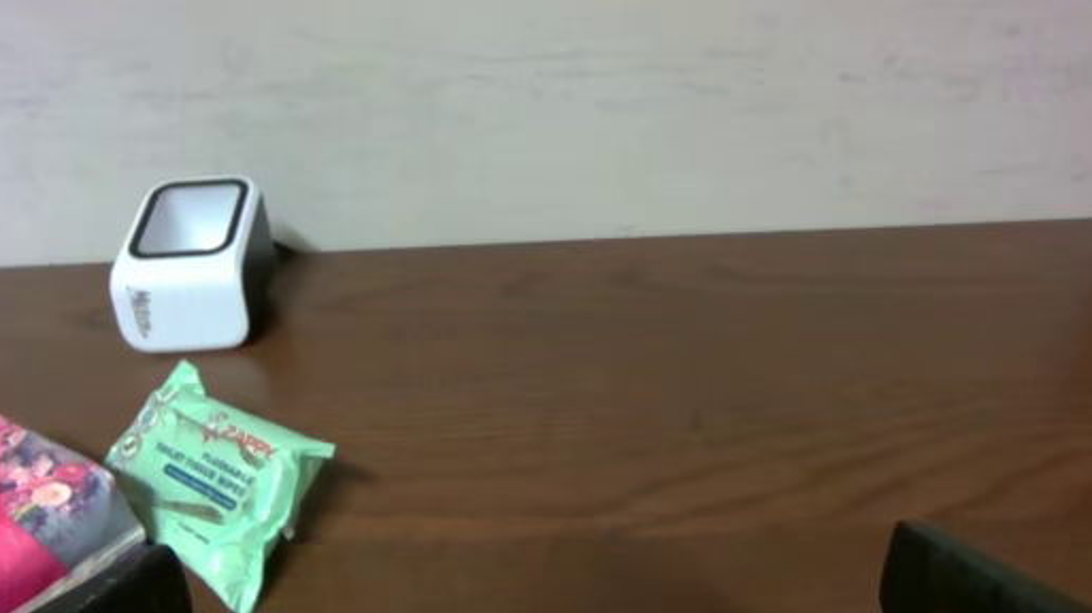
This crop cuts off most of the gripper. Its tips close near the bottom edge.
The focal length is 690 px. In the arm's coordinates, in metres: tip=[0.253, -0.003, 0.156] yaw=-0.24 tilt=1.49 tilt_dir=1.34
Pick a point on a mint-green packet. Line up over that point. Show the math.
Mint-green packet: pixel (216, 467)
Going straight down, the gripper lands: below the picture
Error right in the picture ≈ -0.144 m
Error up in the picture ≈ 0.177 m
Picture right, in the arm's axes = (cos(yaw), sin(yaw)) = (cos(-0.24), sin(-0.24)) = (0.971, -0.238)
Picture up, in the arm's axes = (-sin(yaw), cos(yaw)) = (0.238, 0.971)
Move = error right · picture right + error up · picture up = -0.144 · (0.971, -0.238) + 0.177 · (0.238, 0.971) = (-0.098, 0.206) m
New position = tip + move = (0.253, -0.003) + (-0.098, 0.206) = (0.155, 0.203) m
Length of the move = √((-0.098)² + 0.206²) = 0.228 m
Lined up to begin with (within 0.02 m)? 0.228 ≥ 0.02, so no
